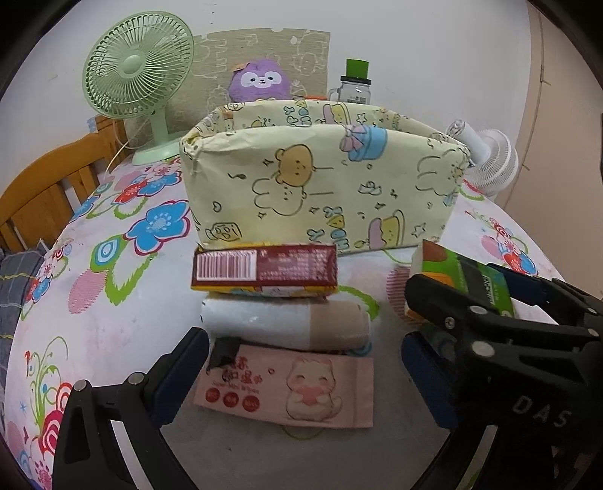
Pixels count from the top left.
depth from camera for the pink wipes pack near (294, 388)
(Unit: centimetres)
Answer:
Approximately 10.1 cm.
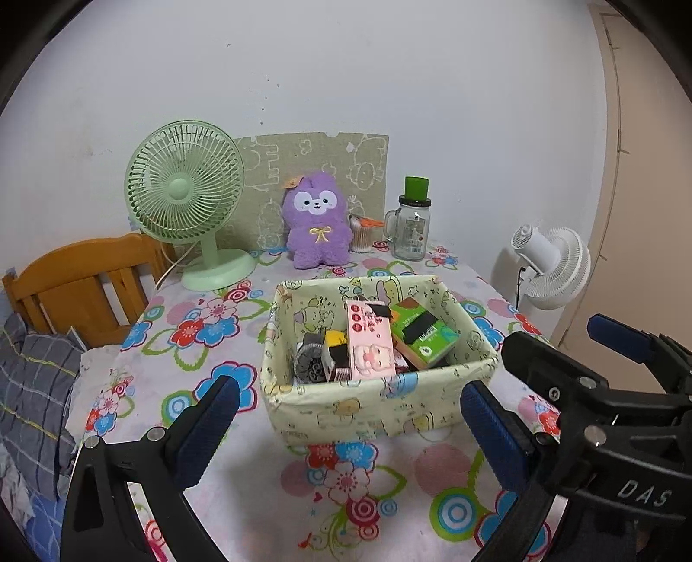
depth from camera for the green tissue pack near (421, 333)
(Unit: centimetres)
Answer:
Approximately 24.7 cm.
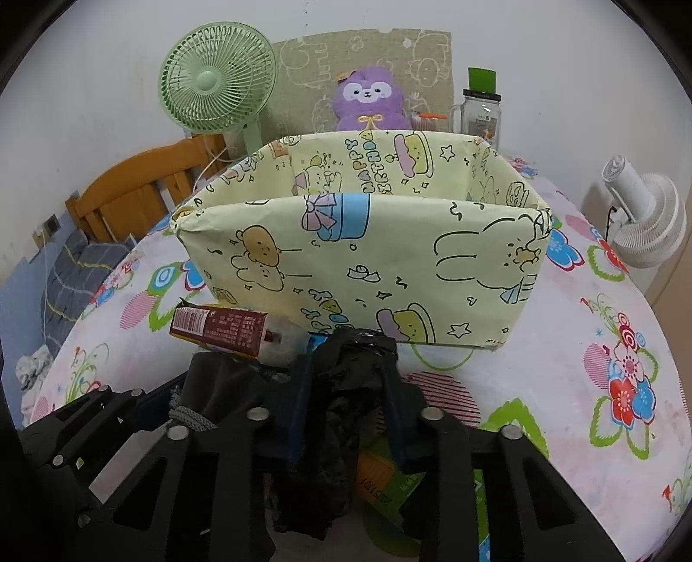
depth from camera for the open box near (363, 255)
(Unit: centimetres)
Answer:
Approximately 11.5 cm.
